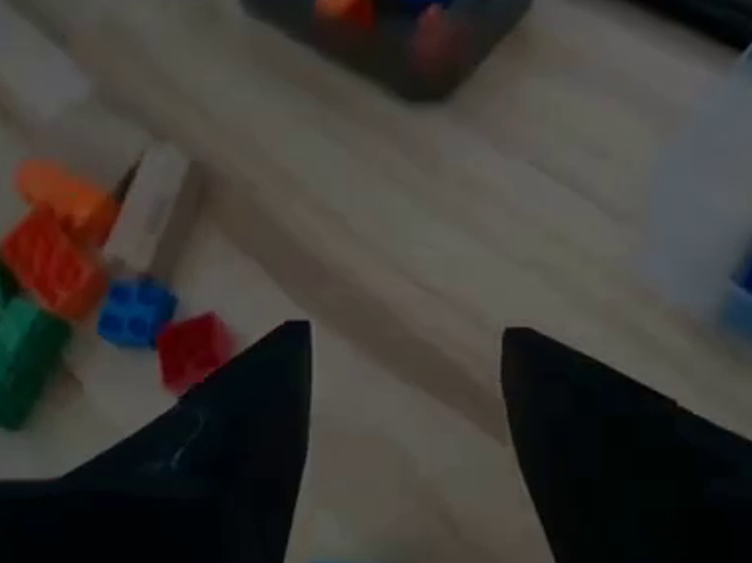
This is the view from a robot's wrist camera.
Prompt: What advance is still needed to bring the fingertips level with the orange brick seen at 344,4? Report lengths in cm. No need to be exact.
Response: About 32cm.

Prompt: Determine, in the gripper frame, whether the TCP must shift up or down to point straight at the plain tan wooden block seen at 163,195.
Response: Move the gripper down.

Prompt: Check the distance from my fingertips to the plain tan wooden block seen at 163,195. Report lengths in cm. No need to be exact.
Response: 29cm, roughly.

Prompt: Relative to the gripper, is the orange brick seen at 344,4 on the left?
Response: yes

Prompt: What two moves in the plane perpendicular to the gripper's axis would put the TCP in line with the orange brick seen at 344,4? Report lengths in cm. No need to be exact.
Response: Move the gripper 2cm left and 5cm up.

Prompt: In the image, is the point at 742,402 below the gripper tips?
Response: Yes.

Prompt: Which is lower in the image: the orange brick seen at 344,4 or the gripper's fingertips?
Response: The gripper's fingertips are lower in the image.

